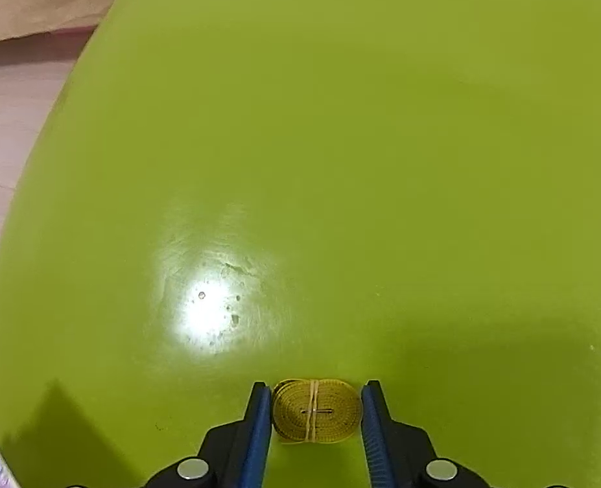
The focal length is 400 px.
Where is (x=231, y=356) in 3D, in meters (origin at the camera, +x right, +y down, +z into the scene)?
(-0.025, 0.040, 0.137)

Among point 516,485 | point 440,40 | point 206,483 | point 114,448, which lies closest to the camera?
point 206,483

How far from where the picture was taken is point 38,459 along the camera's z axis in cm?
13.6

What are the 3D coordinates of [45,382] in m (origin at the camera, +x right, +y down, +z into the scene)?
(-0.116, 0.058, 0.145)

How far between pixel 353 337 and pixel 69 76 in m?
0.22

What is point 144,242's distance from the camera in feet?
0.51

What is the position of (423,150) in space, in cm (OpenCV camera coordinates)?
(4.7, -3.7, 14.8)

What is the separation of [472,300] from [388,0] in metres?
0.15

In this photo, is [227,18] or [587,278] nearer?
[587,278]

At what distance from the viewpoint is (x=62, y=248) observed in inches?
6.30

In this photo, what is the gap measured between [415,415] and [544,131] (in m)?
0.13

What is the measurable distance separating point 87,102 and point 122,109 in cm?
2.9

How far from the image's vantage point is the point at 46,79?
72.7 cm

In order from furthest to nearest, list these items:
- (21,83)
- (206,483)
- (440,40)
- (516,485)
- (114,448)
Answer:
(21,83)
(440,40)
(114,448)
(516,485)
(206,483)

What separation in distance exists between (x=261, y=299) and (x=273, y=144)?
62 mm

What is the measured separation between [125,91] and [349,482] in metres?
0.20

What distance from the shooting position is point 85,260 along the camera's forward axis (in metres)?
0.16

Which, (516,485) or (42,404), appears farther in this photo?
(42,404)

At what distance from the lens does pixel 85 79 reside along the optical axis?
7.40 inches

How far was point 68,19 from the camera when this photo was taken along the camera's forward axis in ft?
1.75

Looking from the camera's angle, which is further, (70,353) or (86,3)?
(86,3)

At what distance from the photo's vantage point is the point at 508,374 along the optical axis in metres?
0.12

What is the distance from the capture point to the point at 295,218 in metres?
0.15
